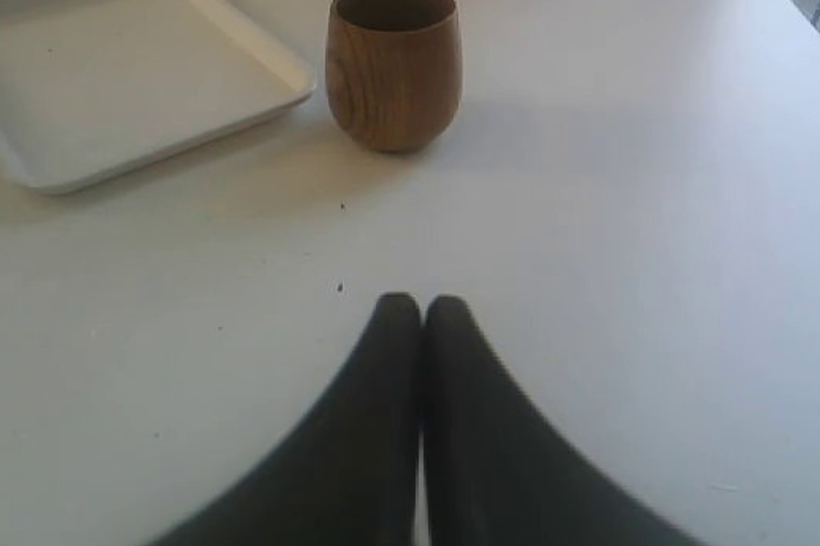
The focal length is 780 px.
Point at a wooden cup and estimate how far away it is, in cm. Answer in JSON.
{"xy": [394, 65], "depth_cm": 41.9}
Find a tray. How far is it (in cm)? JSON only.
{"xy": [114, 73], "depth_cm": 52.4}
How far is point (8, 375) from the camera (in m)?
0.329
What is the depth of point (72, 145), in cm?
46.1
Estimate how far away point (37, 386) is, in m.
0.325
